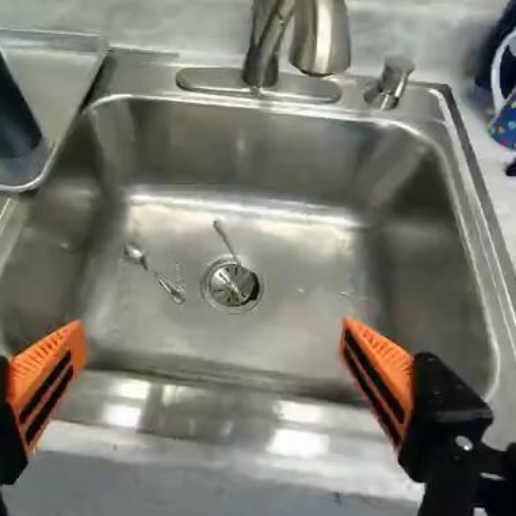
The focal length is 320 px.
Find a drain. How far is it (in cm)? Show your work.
Location: (229, 286)
Opposite edges: (206, 272), (257, 303)
Span in the image = √((257 - 206)² + (303 - 272)²) = 60 px
Physical span ≈ 10.7 cm
Depth = focal length · physical span / span in the image = 320 · 10.7 / 60 = 57.1 cm
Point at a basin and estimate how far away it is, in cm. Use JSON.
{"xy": [352, 209], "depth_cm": 60.8}
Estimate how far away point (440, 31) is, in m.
0.479
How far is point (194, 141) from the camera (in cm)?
54.9
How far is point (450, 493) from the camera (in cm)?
8.9
